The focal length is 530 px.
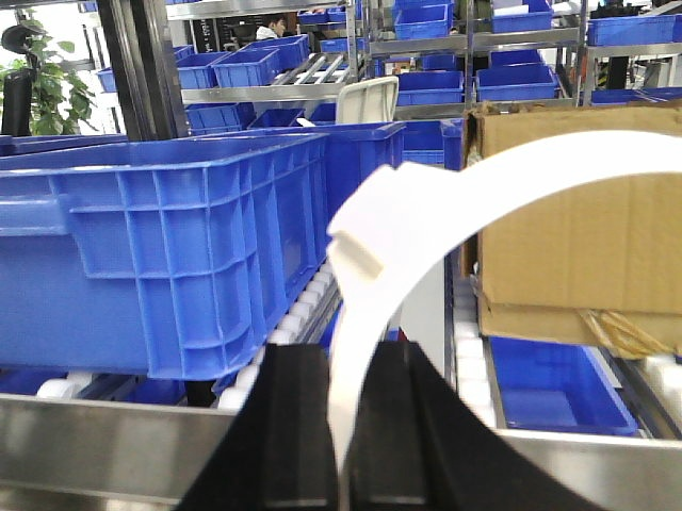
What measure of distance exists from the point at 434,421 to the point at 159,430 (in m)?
0.294

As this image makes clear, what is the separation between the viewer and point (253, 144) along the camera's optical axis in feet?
2.532

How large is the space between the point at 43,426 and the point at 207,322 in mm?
121

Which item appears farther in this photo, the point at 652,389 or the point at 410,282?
the point at 652,389

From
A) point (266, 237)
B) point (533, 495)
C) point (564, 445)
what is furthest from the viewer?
point (266, 237)

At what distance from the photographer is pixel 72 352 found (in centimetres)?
41.7

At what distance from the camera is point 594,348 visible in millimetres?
472

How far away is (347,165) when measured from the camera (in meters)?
0.757

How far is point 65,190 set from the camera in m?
0.371

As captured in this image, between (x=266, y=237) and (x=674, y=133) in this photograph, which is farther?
(x=266, y=237)

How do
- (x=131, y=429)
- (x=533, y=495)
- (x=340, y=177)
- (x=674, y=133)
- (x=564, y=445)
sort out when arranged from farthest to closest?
(x=340, y=177)
(x=674, y=133)
(x=131, y=429)
(x=564, y=445)
(x=533, y=495)

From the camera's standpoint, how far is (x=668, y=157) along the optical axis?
0.119 meters

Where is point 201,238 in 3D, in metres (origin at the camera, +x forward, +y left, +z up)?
(0.372, 0.098, 0.000)

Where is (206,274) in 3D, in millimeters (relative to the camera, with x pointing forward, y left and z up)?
(377, 96, -25)

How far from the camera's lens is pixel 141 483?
34.2cm

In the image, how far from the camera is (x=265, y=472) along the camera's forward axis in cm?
7.5

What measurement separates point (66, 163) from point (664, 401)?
2.346 feet

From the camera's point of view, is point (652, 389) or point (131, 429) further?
point (652, 389)

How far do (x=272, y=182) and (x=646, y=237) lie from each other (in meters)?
0.308

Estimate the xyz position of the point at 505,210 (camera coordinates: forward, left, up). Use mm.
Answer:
(101, -31, 5)

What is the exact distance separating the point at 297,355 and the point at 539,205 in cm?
35.4

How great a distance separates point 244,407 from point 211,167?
289 millimetres

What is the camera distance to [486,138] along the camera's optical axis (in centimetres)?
41.4
